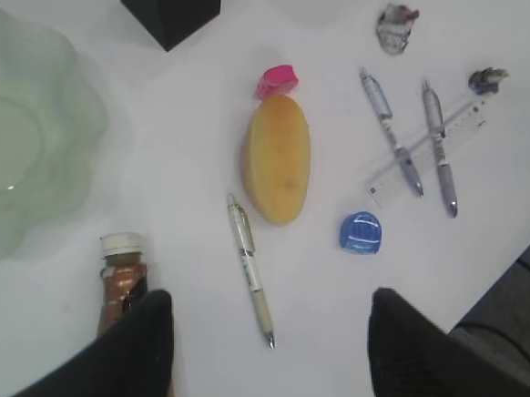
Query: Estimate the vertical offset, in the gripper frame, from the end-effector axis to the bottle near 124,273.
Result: Move the gripper 0.11 m down.
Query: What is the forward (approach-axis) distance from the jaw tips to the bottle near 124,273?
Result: 0.22 m.
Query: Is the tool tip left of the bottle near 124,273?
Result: no
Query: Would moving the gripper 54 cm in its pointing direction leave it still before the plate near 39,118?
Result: no
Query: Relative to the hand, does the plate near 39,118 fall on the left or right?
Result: The answer is left.
